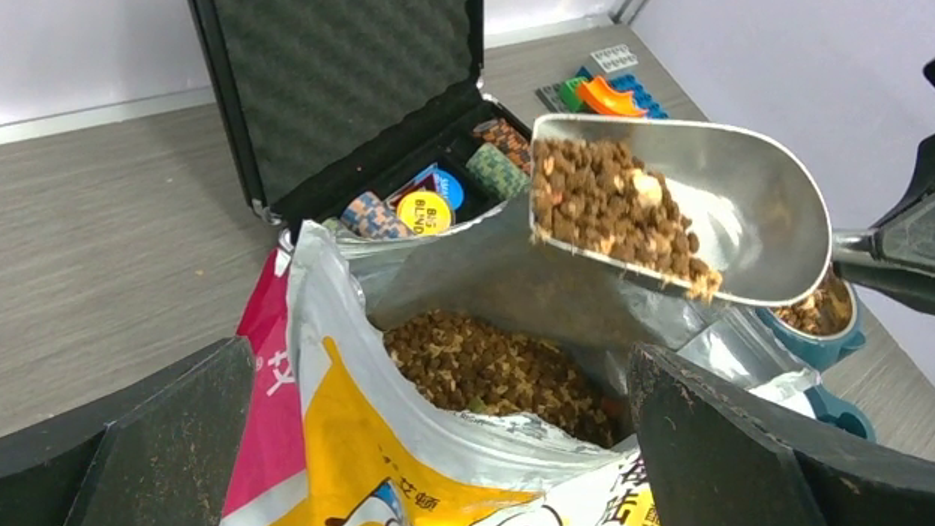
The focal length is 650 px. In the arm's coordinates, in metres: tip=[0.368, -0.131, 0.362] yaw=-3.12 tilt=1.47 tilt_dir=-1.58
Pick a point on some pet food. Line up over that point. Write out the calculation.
Pet food: at (606, 209)
Where the gripper would land: (326, 509)
Error right in the picture: about 0.082 m
Error up in the picture: about 0.096 m
Picture right, in the arm's axes = (cos(yaw), sin(yaw)) = (cos(-3.12), sin(-3.12)) = (-1.000, -0.022)
Picture up, in the arm's axes = (-sin(yaw), cos(yaw)) = (0.022, -1.000)
Move = error right * picture right + error up * picture up = 0.082 * (-1.000, -0.022) + 0.096 * (0.022, -1.000) = (-0.080, -0.098) m
Goal = tip + move = (0.368, -0.131) + (-0.080, -0.098) = (0.288, -0.229) m
Length of the move = sqrt((-0.080)^2 + (-0.098)^2) = 0.127 m
Lined up before the move (within 0.02 m)? 0.127 >= 0.02, so no
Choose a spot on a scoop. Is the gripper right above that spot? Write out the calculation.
Scoop: at (737, 180)
Where the gripper would land: (326, 509)
Error right in the picture: about 0.156 m
Error up in the picture: about 0.132 m
Picture right, in the arm's axes = (cos(yaw), sin(yaw)) = (cos(-3.12), sin(-3.12)) = (-1.000, -0.022)
Picture up, in the arm's axes = (-sin(yaw), cos(yaw)) = (0.022, -1.000)
Move = error right * picture right + error up * picture up = 0.156 * (-1.000, -0.022) + 0.132 * (0.022, -1.000) = (-0.153, -0.135) m
Goal = tip + move = (0.368, -0.131) + (-0.153, -0.135) = (0.215, -0.266) m
Length of the move = sqrt((-0.153)^2 + (-0.135)^2) = 0.204 m
Lined up (within 0.02 m)? 0.204 >= 0.02, so no
